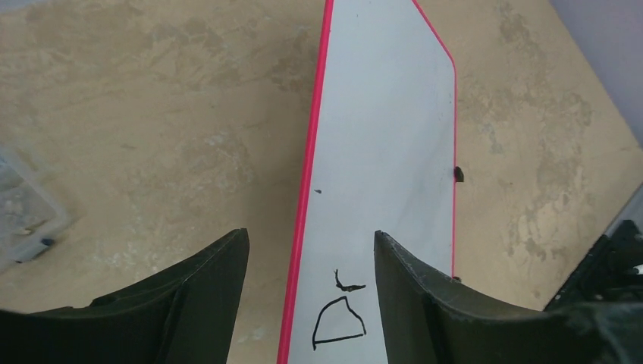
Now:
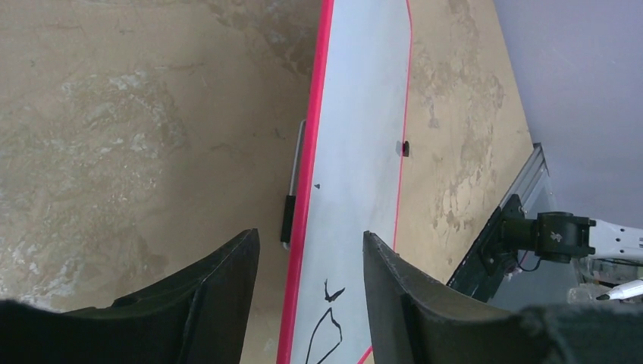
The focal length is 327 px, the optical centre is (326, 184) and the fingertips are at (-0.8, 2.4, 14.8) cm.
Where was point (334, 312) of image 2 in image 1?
[352, 302]
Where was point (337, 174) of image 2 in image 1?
[345, 183]
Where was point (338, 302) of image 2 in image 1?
[357, 296]
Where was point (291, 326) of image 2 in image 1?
[291, 308]
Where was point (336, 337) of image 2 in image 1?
[356, 328]
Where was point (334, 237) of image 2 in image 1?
[343, 238]
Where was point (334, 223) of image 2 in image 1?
[341, 225]
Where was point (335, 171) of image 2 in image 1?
[342, 181]
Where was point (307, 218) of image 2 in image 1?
[306, 218]
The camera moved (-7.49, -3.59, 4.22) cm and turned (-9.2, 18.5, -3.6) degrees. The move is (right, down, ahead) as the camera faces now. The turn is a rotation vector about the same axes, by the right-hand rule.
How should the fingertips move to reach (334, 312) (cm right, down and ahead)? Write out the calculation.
Same point in image 1: (352, 302)
Lens distortion: small
Without the rotation = (352, 302) rotated by (9.2, -18.5, 3.6) degrees = (240, 246)
Disparity in x = 240 - 334 = -94 px
Pixels from centre = 240 - 326 = -86 px
Depth = (focal length * move right - pixels from centre * move ahead) / disparity = (327 * (-7.49) - (-86) * 4.22) / (-94) = (-2449.23 - (-362.92)) / (-94) = -2086.31 / (-94) = 22.2 cm
Right of the camera = (x - centre x) * depth / focal length = (334 - 326) * 22.2 / 327 = 0.5 cm
Down from the camera = (y - centre y) * depth / focal length = (312 - 184) * 22.2 / 327 = 8.7 cm
From the fingertips = (right, down, depth) - fingertips = (0.5, 8.7, 22.2) - (-0.8, 2.4, 14.8) = (1.3, 6.3, 7.4) cm
Would the fingertips close on that exact spot? no
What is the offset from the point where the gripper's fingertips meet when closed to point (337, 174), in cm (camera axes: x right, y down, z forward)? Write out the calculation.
Same point in image 1: (345, 183)
Lens distortion: small
Without the rotation = (345, 183) rotated by (9.2, -18.5, 3.6) degrees = (238, 126)
Disparity in x = 238 - 337 = -99 px
Pixels from centre = 238 - 326 = -88 px
Depth = (focal length * move right - pixels from centre * move ahead) / disparity = (327 * (-7.49) - (-88) * 4.22) / (-99) = (-2449.23 - (-371.36)) / (-99) = -2077.87 / (-99) = 21.0 cm
Right of the camera = (x - centre x) * depth / focal length = (337 - 326) * 21.0 / 327 = 0.7 cm
Down from the camera = (y - centre y) * depth / focal length = (174 - 184) * 21.0 / 327 = -0.6 cm
From the fingertips = (right, down, depth) - fingertips = (0.7, -0.6, 21.0) - (-0.8, 2.4, 14.8) = (1.5, -3.0, 6.2) cm
Would the fingertips close on that exact spot? no
